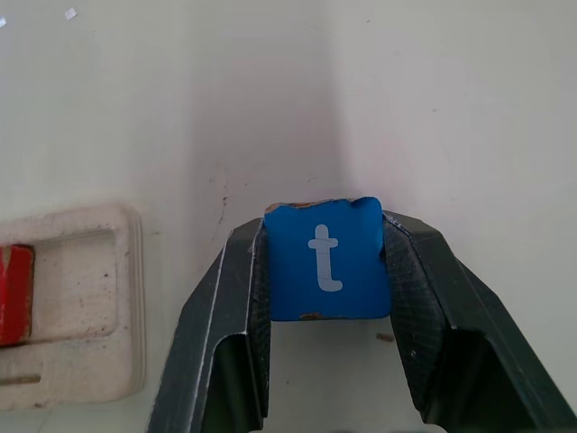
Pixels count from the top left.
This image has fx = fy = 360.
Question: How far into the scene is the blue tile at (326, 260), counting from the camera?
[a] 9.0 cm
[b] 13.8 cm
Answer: [a]

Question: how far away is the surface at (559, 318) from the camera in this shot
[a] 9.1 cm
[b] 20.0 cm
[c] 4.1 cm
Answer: [a]

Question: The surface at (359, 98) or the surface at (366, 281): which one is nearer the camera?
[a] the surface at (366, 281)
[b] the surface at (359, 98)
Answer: [a]

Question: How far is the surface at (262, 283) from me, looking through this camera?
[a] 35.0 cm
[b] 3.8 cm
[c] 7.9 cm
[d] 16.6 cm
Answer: [c]

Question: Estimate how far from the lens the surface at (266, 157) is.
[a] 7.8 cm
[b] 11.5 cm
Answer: [b]

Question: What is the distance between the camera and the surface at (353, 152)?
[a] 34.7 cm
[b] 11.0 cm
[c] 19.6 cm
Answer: [b]

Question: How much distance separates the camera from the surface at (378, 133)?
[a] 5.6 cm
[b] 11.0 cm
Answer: [b]

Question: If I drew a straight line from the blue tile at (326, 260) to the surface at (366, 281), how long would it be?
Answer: 1.1 cm.

